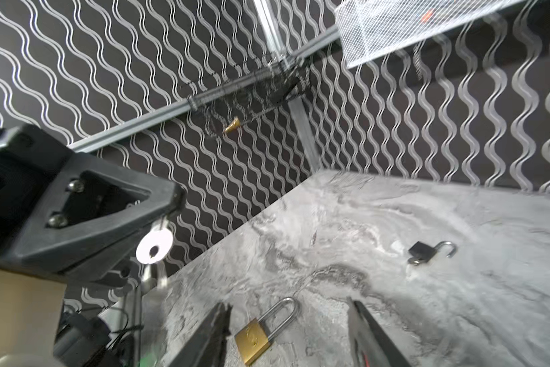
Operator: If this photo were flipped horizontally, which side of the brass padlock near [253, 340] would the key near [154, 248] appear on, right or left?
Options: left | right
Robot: right
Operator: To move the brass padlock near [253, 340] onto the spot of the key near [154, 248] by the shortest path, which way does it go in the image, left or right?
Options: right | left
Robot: left
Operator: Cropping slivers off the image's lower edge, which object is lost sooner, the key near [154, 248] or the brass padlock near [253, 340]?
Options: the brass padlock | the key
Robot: the brass padlock
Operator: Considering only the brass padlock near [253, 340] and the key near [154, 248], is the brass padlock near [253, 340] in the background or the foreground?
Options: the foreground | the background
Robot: the background
